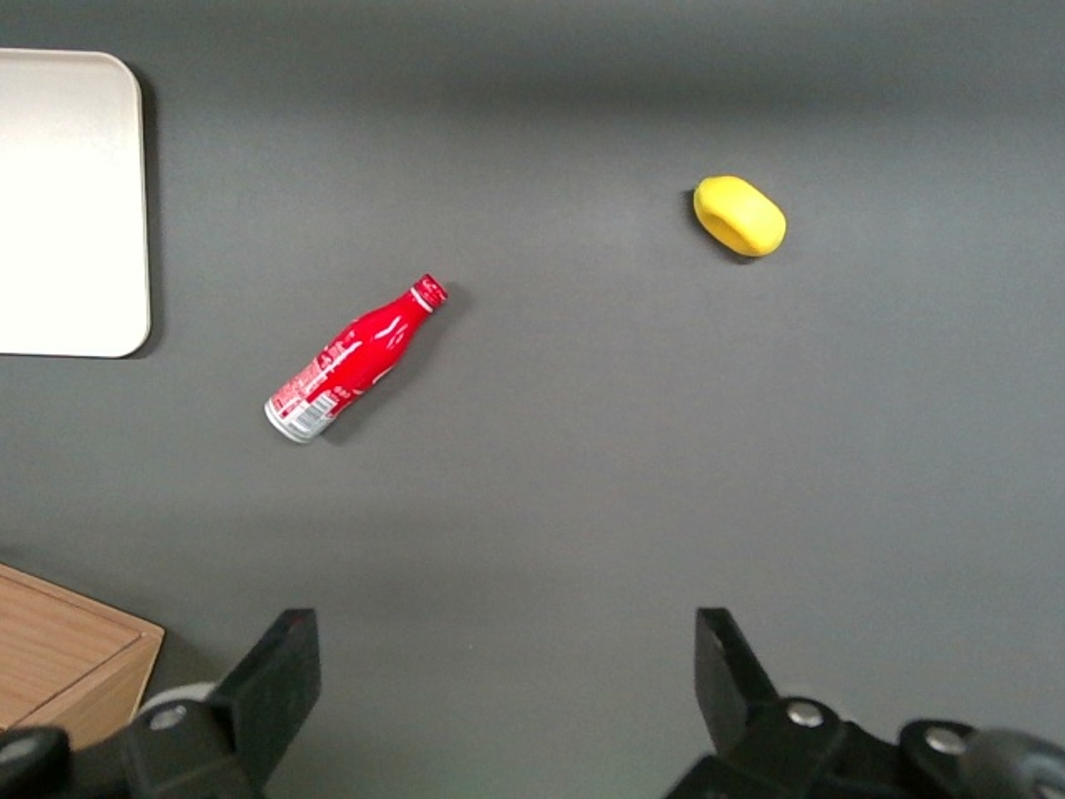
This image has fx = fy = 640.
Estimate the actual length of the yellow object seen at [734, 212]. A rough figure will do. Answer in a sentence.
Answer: It's about 0.08 m long.
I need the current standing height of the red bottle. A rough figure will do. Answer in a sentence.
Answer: It's 0.06 m tall.
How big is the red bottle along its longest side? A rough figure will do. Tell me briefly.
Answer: 0.18 m or so.
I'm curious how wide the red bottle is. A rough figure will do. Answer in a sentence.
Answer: I'd say 0.05 m.
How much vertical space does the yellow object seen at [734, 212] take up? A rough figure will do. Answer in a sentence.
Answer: I'd say 0.05 m.
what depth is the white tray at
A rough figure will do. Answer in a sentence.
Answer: I'd estimate 0.58 m.
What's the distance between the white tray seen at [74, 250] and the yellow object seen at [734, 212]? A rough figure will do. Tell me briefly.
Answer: Around 0.59 m, point to point.
